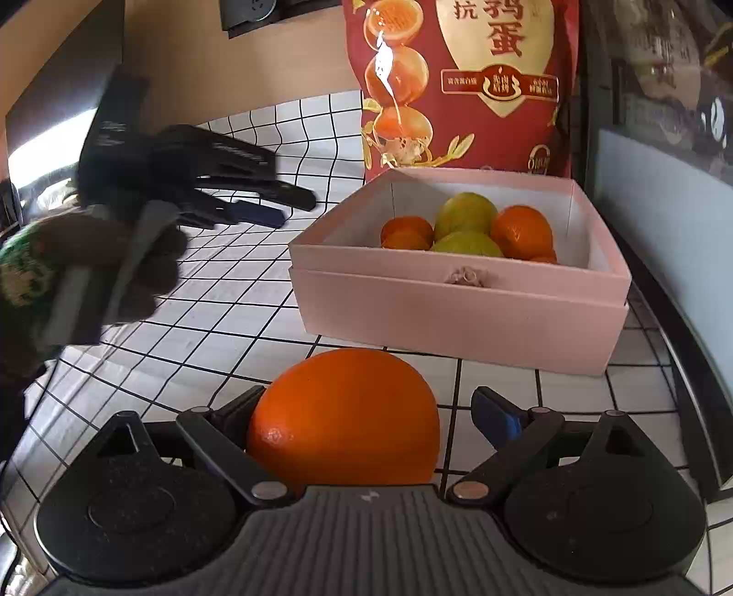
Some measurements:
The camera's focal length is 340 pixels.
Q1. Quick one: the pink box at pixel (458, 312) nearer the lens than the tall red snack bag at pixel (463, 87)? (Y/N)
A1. Y

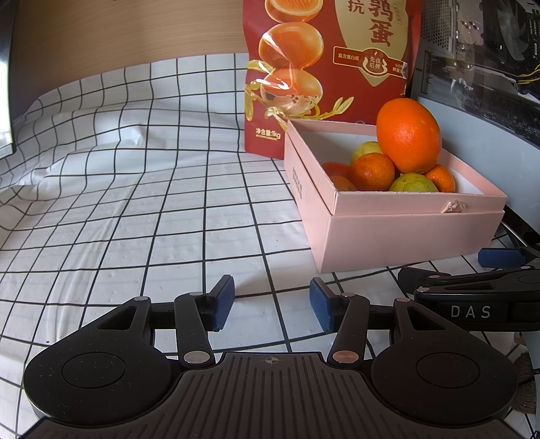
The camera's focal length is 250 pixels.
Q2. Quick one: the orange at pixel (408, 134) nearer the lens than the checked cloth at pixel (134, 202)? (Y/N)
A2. Y

